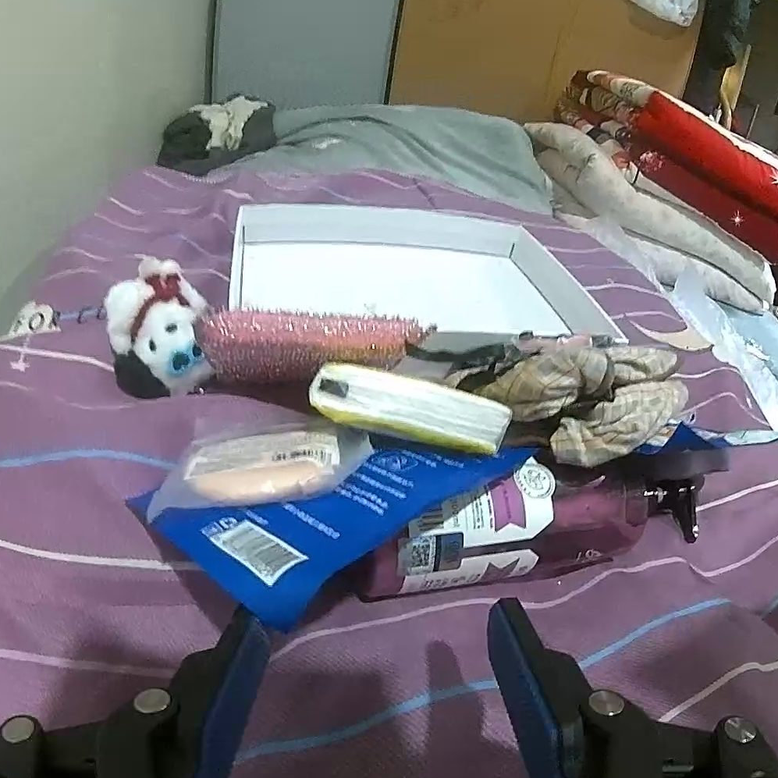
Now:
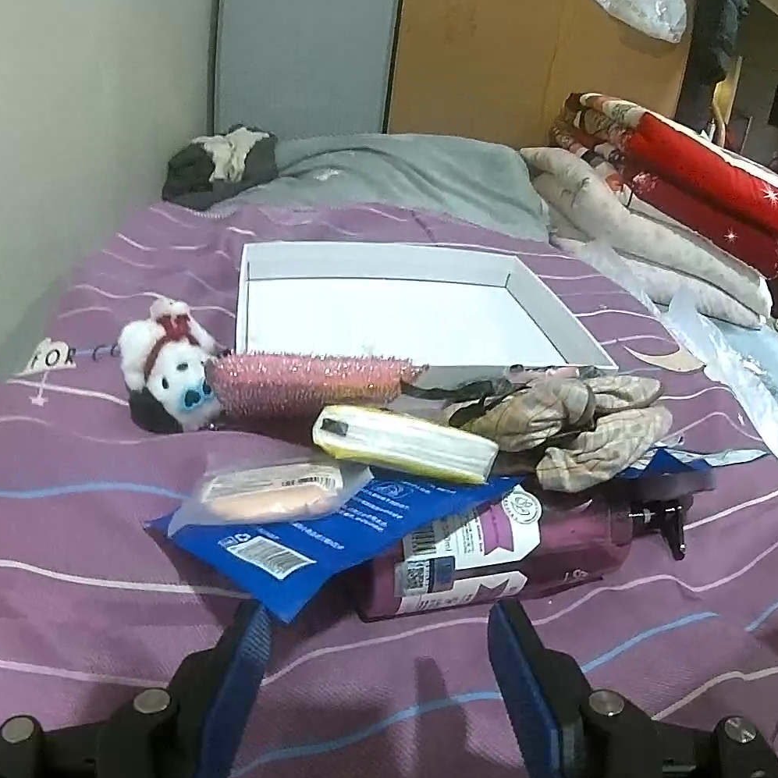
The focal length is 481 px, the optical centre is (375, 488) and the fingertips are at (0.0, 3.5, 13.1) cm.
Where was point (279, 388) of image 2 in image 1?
[273, 347]
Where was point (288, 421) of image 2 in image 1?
[283, 385]
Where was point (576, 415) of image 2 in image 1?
[594, 384]
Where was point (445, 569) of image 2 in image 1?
[452, 546]
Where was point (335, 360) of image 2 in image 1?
[334, 318]
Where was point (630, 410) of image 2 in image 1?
[648, 382]
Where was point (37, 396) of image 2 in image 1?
[19, 361]
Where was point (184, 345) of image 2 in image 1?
[173, 305]
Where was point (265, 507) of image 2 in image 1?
[255, 486]
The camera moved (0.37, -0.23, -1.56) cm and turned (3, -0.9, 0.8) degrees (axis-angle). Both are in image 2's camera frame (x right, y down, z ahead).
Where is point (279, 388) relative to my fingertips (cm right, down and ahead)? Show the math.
Match in image 1: (273, 347)
Lens distortion: too large to triangulate
Depth ≈ 20.6 cm
Right of the camera = (x − centre x) × depth ÷ focal length = (279 − 375) × 20.6 ÷ 481 = -4.1 cm
Down from the camera = (y − centre y) × depth ÷ focal length = (388 − 488) × 20.6 ÷ 481 = -4.3 cm
Offset = (right, down, depth) − fingertips = (-4.1, -4.3, 20.6) − (0.0, 3.5, 13.1) = (-4.1, -7.8, 7.5) cm
Between the fingers? no
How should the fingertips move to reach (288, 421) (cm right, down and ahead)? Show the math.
Match in image 1: (283, 385)
Lens distortion: small
Corrected for the turn = (283, 385) rotated by (-3, 0.9, -0.8) degrees = (290, 413)
Parallax in y = 413 − 421 = -8 px, too small to triangulate
Depth ≈ 22.8 cm
Right of the camera = (x − centre x) × depth ÷ focal length = (288 − 375) × 22.8 ÷ 481 = -4.1 cm
Down from the camera = (y − centre y) × depth ÷ focal length = (421 − 488) × 22.8 ÷ 481 = -3.2 cm
Offset = (right, down, depth) − fingertips = (-4.1, -3.2, 22.8) − (0.0, 3.5, 13.1) = (-4.1, -6.7, 9.7) cm
Between the fingers? no
